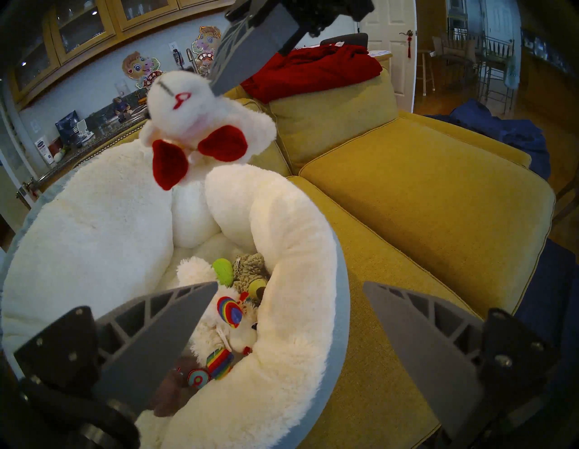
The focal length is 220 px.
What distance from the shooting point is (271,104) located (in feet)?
2.369

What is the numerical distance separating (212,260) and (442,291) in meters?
0.444

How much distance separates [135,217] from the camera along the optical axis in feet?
0.927

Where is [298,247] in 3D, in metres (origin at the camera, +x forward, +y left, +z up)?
(0.267, -0.011, -0.027)

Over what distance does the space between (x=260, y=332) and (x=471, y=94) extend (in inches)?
165.82

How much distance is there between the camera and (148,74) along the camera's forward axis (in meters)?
1.471

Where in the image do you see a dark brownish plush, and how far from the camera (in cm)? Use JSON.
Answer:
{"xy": [170, 391], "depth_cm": 22.2}

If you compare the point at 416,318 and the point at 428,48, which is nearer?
the point at 416,318

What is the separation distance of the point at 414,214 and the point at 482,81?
3996 millimetres

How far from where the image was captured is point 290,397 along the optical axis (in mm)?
163

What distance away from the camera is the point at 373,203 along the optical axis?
1.836 feet

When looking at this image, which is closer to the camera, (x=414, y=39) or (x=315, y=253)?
(x=315, y=253)

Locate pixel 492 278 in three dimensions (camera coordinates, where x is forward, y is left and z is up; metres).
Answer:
(0.373, -0.404, -0.106)

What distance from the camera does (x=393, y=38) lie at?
6.480 feet

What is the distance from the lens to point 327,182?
0.658 m

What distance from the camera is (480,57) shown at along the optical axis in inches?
82.16

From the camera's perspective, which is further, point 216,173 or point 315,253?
point 216,173

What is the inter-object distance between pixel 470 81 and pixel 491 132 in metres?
1.698
